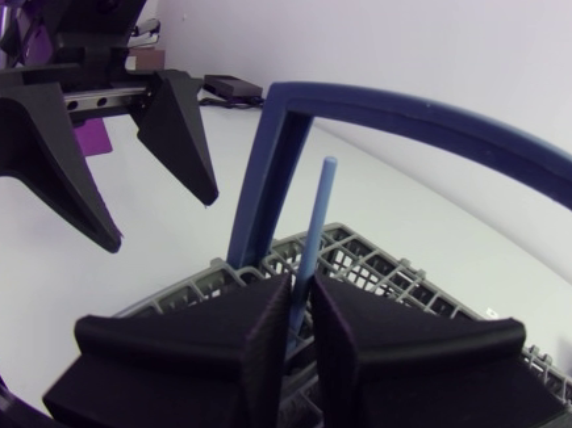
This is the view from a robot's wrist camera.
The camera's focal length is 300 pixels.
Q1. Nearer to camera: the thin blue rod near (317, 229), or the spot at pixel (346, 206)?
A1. The thin blue rod near (317, 229) is closest.

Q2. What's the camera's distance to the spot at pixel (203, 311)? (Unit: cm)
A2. Around 5.7 centimetres.

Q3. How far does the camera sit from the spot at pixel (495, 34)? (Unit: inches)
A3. The camera is 15.8 inches from the spot at pixel (495, 34).

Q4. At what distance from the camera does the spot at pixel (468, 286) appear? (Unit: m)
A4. The spot at pixel (468, 286) sits about 0.341 metres away.

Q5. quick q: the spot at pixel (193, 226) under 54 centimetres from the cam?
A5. Yes

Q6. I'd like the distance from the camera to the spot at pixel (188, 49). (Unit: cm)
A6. 143.4 centimetres, roughly.

